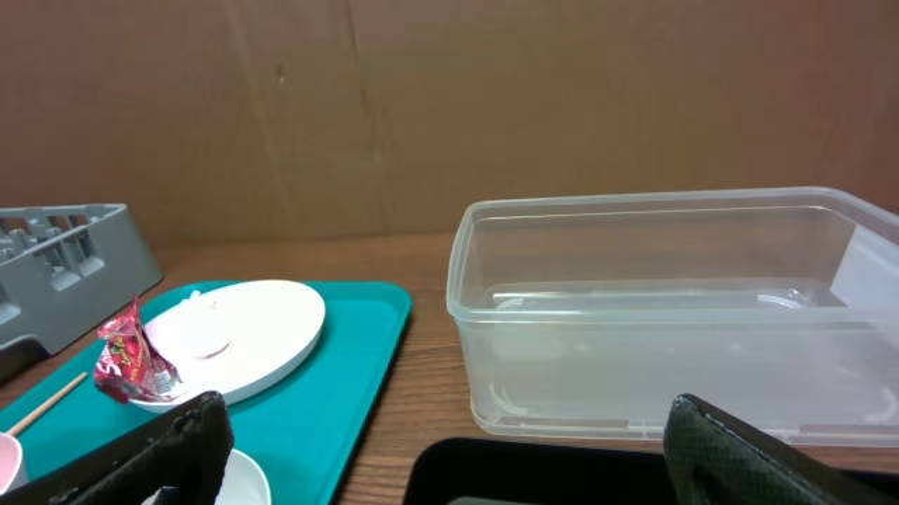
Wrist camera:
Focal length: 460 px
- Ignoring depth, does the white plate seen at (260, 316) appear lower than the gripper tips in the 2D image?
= no
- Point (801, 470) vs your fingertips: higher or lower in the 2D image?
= lower
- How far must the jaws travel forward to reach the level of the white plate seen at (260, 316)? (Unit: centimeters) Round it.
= 32
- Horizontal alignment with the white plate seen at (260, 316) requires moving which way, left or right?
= left
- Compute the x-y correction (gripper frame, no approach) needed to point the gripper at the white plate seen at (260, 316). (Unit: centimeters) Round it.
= 19 to the left and 18 down
